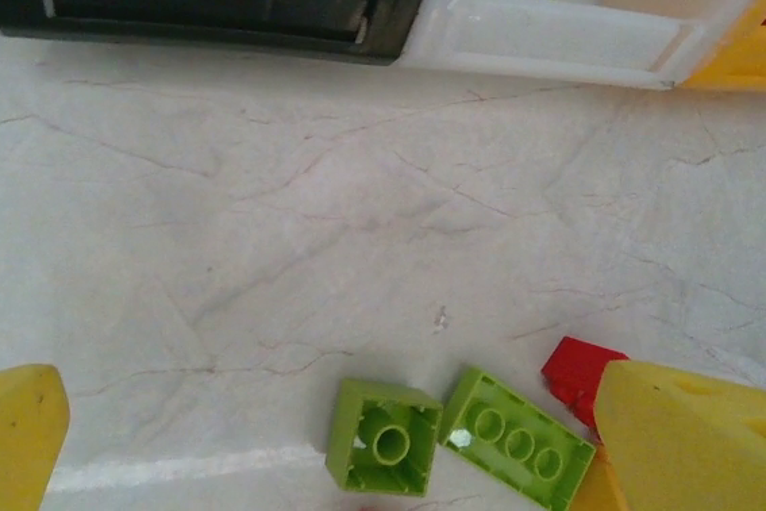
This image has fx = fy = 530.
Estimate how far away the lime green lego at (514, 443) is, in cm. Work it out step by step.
Physical size ~ 3.1 cm
Edges: (495, 476), (536, 408)
Apparent size = sqrt((536 - 495)**2 + (476 - 408)**2) = 79 px
Distance from the camera = focal length * physical size / apparent size = 530 * 3.1 / 79 = 20.8 cm
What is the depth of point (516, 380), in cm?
21.8
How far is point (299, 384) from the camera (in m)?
0.19
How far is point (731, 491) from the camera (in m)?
0.06
